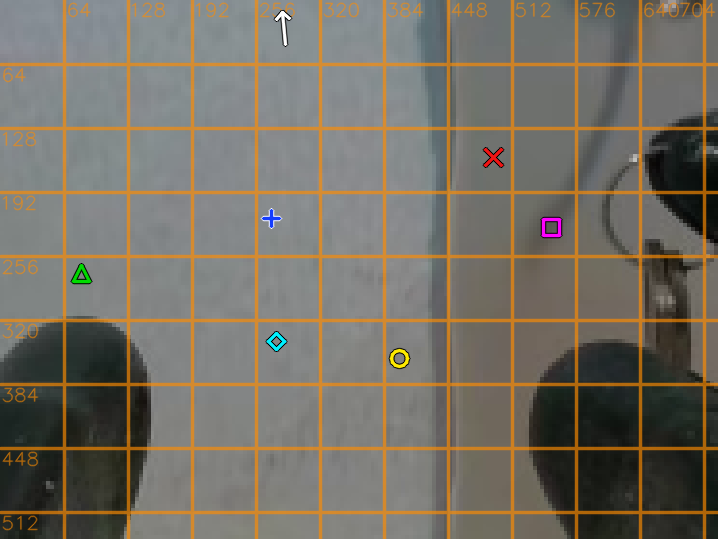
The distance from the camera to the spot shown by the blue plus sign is 20.9 cm.
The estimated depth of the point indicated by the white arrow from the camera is 20.3 cm.
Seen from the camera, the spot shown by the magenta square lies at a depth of 22.8 cm.
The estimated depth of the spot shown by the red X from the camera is 22.1 cm.
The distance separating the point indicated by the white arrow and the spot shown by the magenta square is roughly 8.3 cm.
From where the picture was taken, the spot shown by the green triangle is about 19.5 cm away.
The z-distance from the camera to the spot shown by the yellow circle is 22.4 cm.
